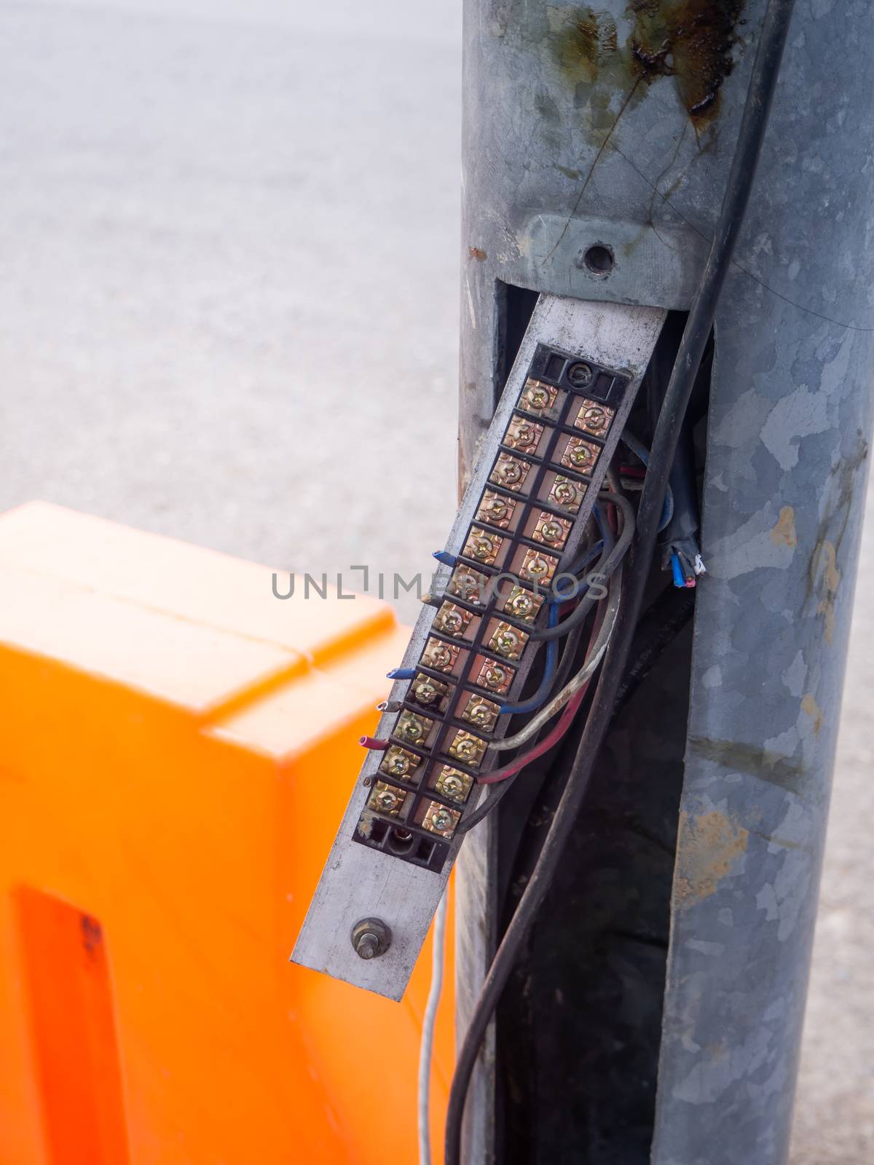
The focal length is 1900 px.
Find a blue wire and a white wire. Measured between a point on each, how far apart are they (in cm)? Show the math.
Blue wire: pixel (553, 644), depth ≈ 55.3 cm
White wire: pixel (582, 673), depth ≈ 53.4 cm
Offset in the image plane ≈ 1.0 cm
Depth offset = 55.3 - 53.4 = 1.9 cm
Total distance = sqrt(offset in the image plane^2 + depth offset^2) = sqrt(1.0^2 + 1.9^2) = 2.1 cm
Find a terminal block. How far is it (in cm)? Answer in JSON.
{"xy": [479, 628], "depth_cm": 53.5}
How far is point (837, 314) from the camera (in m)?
0.517
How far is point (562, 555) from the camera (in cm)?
52.8
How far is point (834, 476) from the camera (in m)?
0.536
